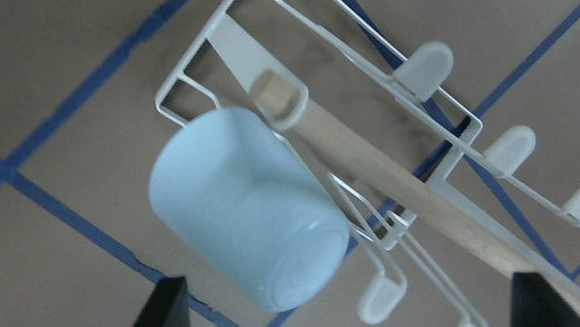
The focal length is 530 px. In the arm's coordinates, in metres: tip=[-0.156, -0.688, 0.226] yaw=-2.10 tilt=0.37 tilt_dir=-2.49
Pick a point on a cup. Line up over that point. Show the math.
Cup: at (232, 191)
Going straight down, the gripper lands at: (282, 197)
Offset right in the picture: about -0.019 m
Offset up in the picture: about 0.001 m
Picture right, in the arm's axes = (cos(yaw), sin(yaw)) = (cos(-2.10), sin(-2.10)) = (-0.505, -0.863)
Picture up, in the arm's axes = (-sin(yaw), cos(yaw)) = (0.863, -0.505)
Move = offset right * picture right + offset up * picture up = -0.019 * (-0.505, -0.863) + 0.001 * (0.863, -0.505) = (0.010, 0.016) m
Goal = tip + move = (-0.156, -0.688) + (0.010, 0.016) = (-0.146, -0.672) m
Distance to move = sqrt(0.010^2 + 0.016^2) = 0.019 m
Already lined up (within 0.02 m)? 0.019 < 0.02, so yes
